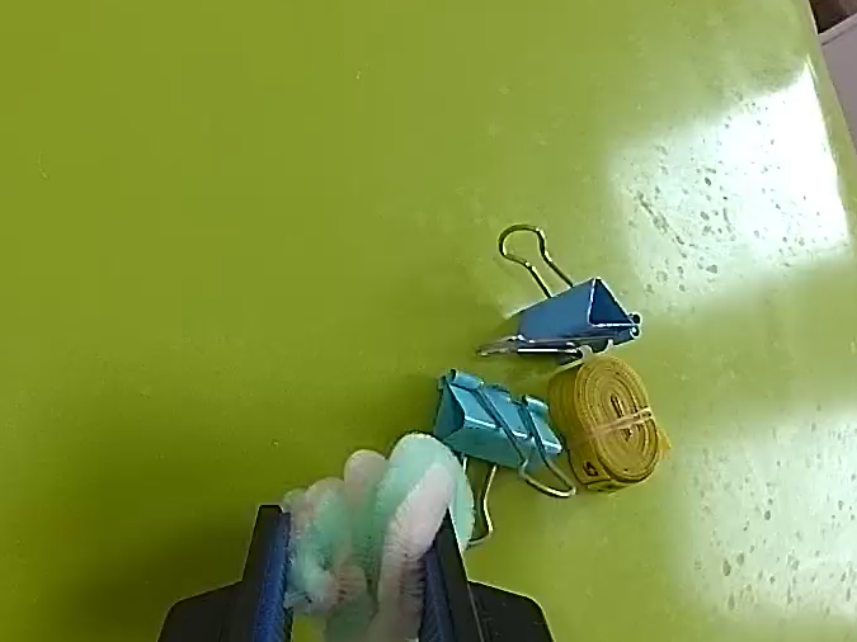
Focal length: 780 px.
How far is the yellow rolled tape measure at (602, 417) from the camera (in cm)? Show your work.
Physical size ≈ 2.9 cm
Opposite edges: (580, 361), (630, 485)
Size in the image = √((630 - 580)² + (485 - 361)²) = 134 px
Distance from the camera = focal length × physical size / size in the image = 780 × 2.9 / 134 = 16.9 cm
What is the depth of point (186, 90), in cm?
15.3
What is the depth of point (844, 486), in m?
0.219
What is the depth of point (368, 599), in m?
0.113
